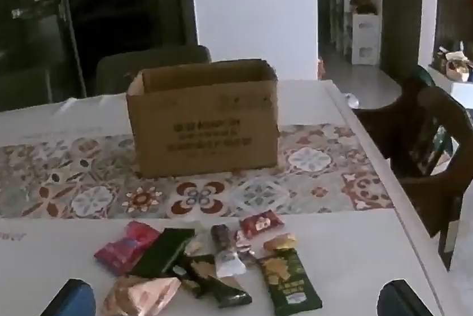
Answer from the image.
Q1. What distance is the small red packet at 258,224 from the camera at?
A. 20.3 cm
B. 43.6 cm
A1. B. 43.6 cm

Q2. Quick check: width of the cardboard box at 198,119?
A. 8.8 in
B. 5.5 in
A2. A. 8.8 in

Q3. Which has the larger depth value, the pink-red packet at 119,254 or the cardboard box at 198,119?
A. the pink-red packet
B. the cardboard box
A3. B. the cardboard box

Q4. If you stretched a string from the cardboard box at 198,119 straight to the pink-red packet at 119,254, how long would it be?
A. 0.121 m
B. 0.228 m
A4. B. 0.228 m

